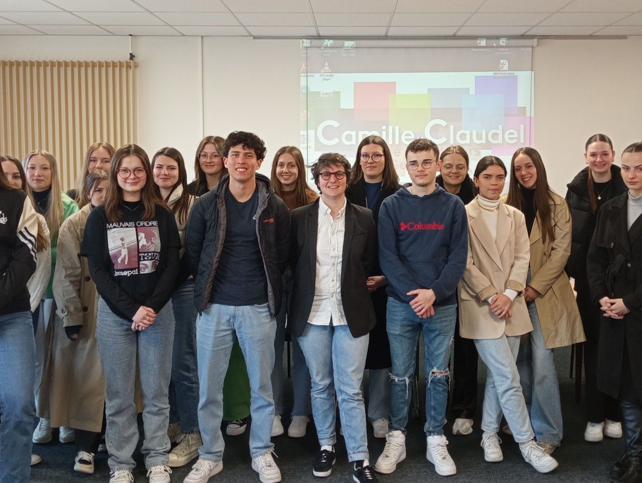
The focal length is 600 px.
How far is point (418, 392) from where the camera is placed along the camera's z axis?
3.82 m

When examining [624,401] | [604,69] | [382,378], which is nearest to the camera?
[624,401]

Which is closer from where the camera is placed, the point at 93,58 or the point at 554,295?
the point at 554,295

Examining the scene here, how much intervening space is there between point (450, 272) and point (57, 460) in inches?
87.9

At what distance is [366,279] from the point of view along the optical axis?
2970mm

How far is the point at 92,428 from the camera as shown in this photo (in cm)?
313

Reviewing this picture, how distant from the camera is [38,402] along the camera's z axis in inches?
130

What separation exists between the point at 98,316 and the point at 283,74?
13.8 feet

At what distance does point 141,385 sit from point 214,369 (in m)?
0.39

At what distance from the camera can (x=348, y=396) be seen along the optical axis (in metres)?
2.92

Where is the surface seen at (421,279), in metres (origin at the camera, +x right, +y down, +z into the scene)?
(0.48, 0.18, 2.87)

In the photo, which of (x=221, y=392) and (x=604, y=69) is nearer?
(x=221, y=392)

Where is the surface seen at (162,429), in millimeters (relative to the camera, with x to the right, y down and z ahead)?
(-753, 896, 2993)

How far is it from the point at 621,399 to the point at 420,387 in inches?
57.7

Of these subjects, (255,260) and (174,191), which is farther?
(174,191)

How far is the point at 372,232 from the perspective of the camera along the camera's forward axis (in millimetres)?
2945

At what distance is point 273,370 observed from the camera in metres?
3.30

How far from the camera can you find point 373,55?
6.32 m

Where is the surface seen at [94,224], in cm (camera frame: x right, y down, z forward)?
(-100, -8, 271)

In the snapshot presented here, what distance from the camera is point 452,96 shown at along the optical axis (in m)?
6.36

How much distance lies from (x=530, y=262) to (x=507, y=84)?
381 cm

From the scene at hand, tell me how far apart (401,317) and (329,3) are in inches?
119

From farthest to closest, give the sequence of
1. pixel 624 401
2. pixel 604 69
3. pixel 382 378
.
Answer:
pixel 604 69
pixel 382 378
pixel 624 401
